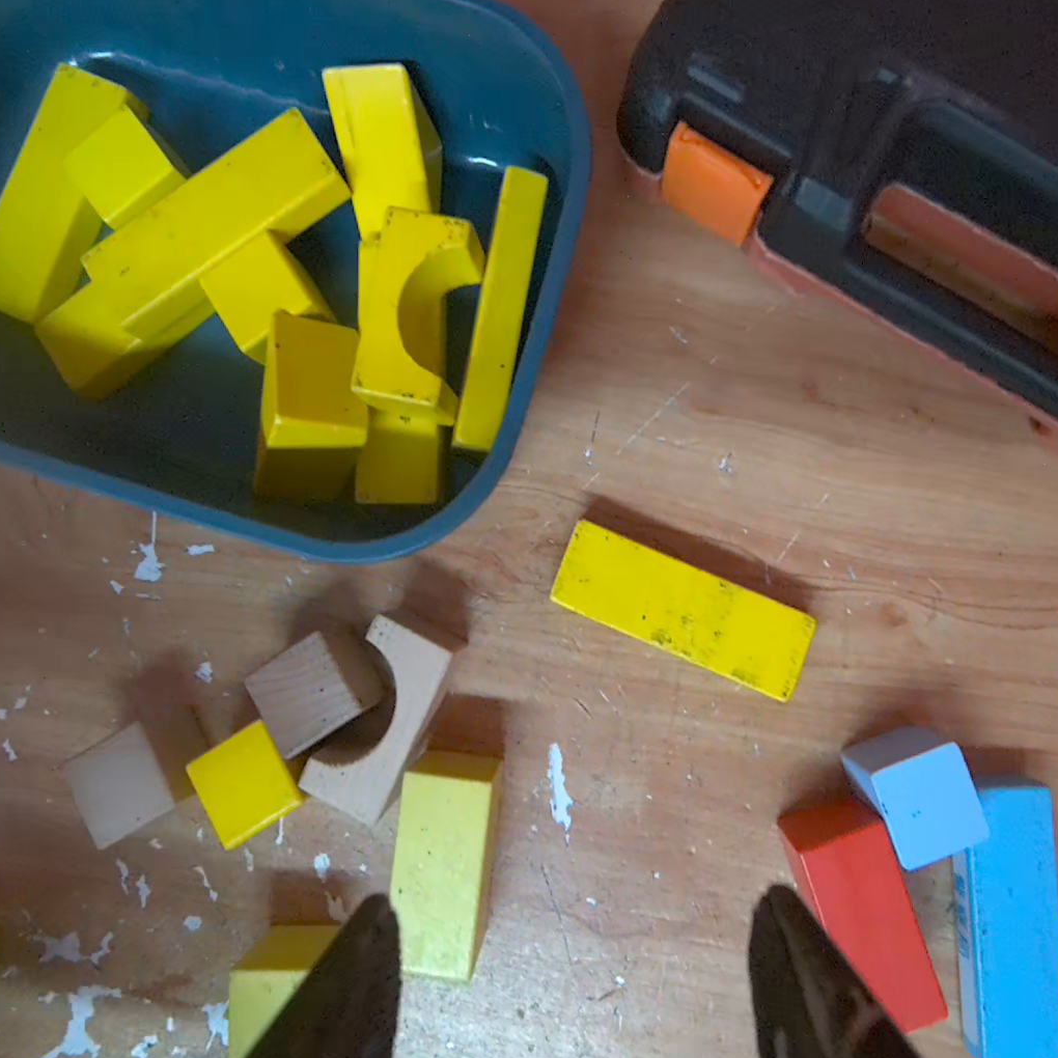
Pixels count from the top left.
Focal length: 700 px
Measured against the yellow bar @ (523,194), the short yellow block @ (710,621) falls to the right in the image.
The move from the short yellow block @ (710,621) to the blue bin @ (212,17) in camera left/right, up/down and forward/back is 0.177 meters left, 0.201 meters up and 0.005 meters forward.
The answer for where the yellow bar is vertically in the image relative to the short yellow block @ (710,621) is up.
